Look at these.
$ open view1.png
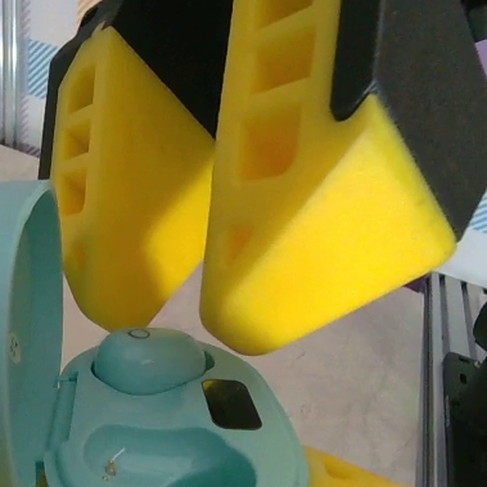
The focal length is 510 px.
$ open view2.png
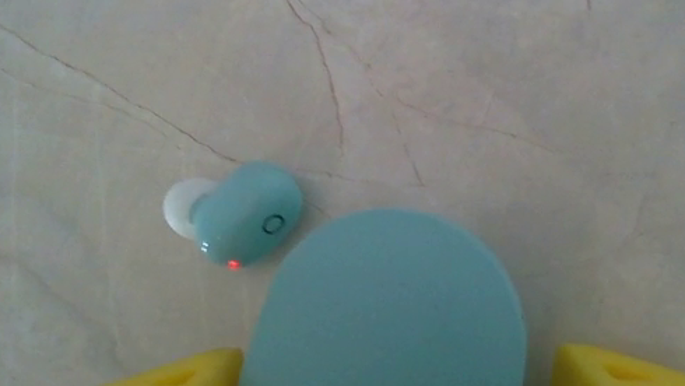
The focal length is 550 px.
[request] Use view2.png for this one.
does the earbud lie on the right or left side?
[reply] Left
